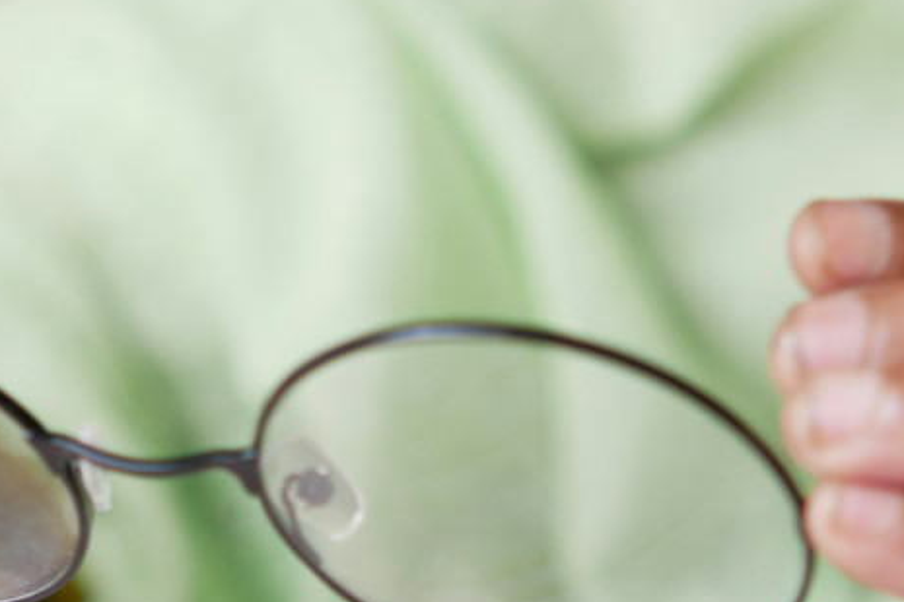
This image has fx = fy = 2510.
Compute the real length of the eyeglass nose bridge at (160, 467). Answer in centimetres.
2.1 centimetres
How far is the eyeglass nose bridge at (160, 467) away from the eyeglasses at (337, 451), in centimetres?
2.2 centimetres
Find which of the round eyeglass lens at (533, 505) and the eyeglass nose bridge at (160, 467) lies farther from the camera.
the round eyeglass lens
